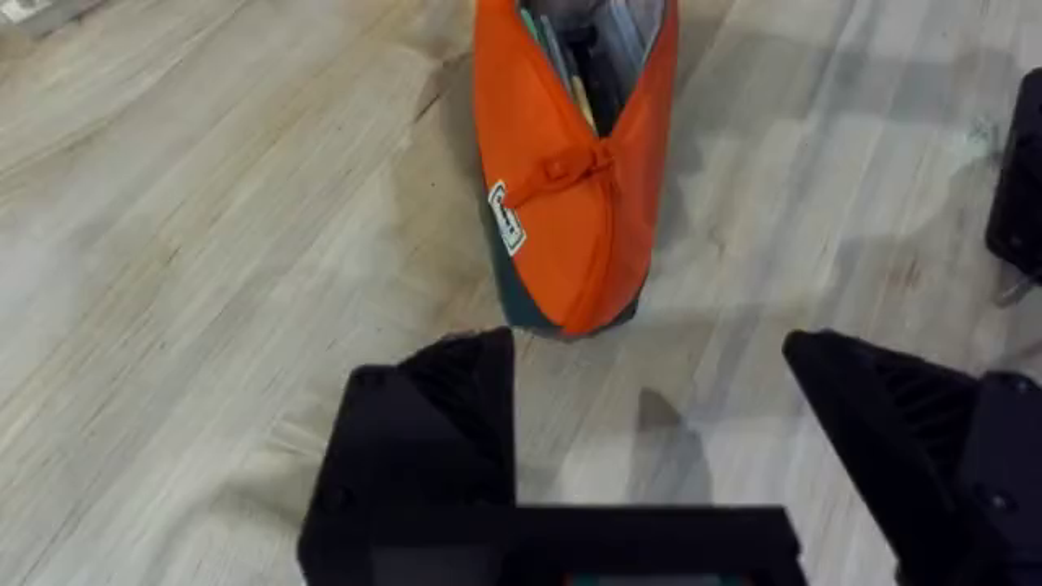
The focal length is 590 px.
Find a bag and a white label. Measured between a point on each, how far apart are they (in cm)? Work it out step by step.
Bag: at (573, 56), depth ~ 38.1 cm
White label: at (512, 233), depth ~ 31.5 cm
Offset across the image ~ 12.8 cm
Depth offset = 38.1 - 31.5 = 6.6 cm
Distance = sqrt(offset across the image**2 + depth offset**2) = sqrt(12.8**2 + 6.6**2) = 14.4 cm
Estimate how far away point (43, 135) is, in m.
0.330
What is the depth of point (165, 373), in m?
0.298
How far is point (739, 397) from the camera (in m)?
0.351
